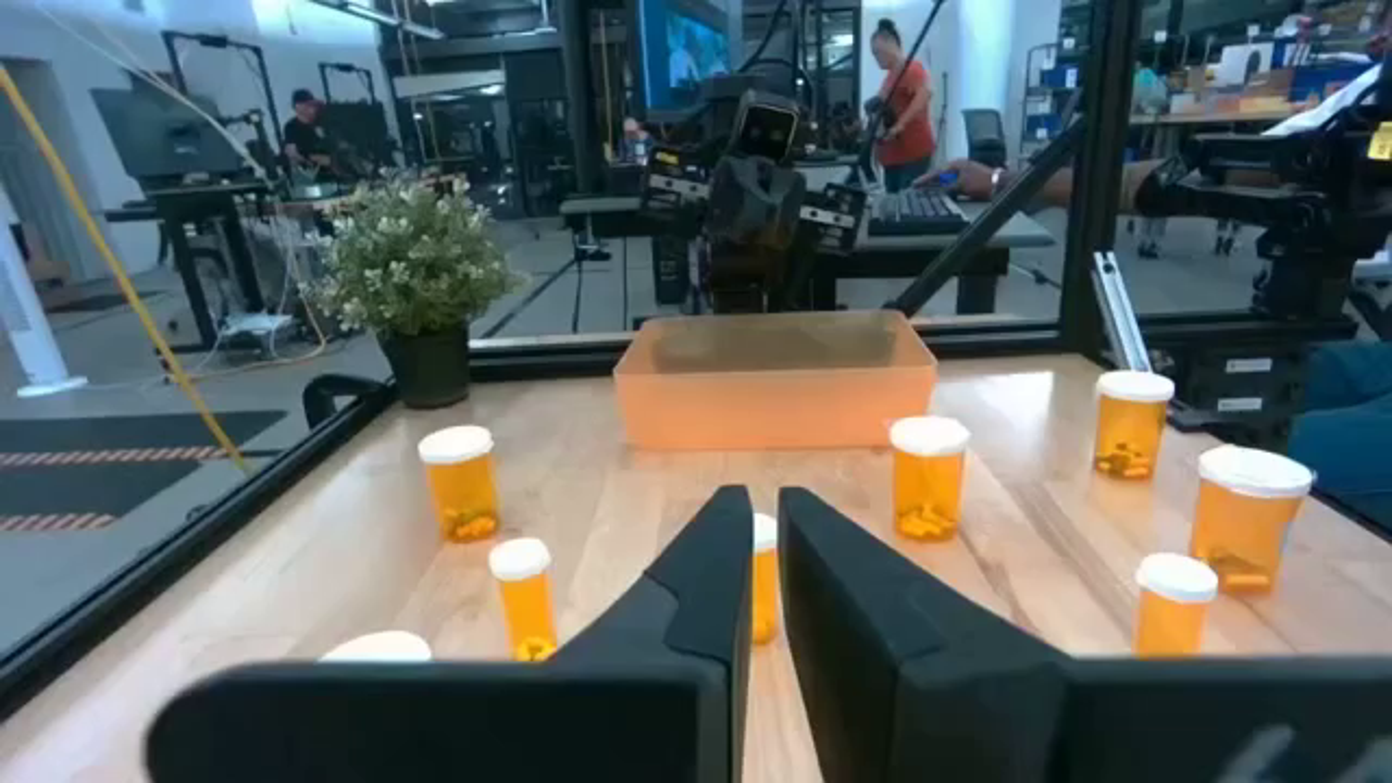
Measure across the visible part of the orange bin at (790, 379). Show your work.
True size ≈ 23.8 cm
Edges: (616, 386), (934, 377)
Size in pixels = √((934 - 616)² + (386 - 377)²) = 318 px
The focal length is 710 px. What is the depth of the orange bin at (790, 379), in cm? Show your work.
Depth = focal length · true size / size in pixels = 710 · 23.8 / 318 = 53.1 cm
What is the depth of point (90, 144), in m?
4.00
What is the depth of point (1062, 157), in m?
0.69
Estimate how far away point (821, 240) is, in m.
0.59
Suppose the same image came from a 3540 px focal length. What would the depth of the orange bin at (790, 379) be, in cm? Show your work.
Depth = focal length · true size / size in pixels = 3540 · 23.8 / 318 = 264.9 cm
